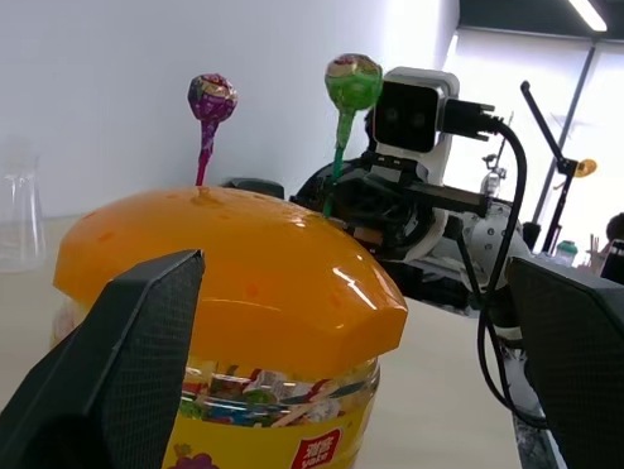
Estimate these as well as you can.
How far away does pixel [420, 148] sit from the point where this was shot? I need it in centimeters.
31.1 cm

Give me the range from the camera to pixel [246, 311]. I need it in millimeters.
149 mm

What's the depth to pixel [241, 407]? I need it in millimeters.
155 mm

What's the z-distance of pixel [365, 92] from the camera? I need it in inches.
9.0 in

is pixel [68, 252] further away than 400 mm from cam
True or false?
False

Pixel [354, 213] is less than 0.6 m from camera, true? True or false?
True

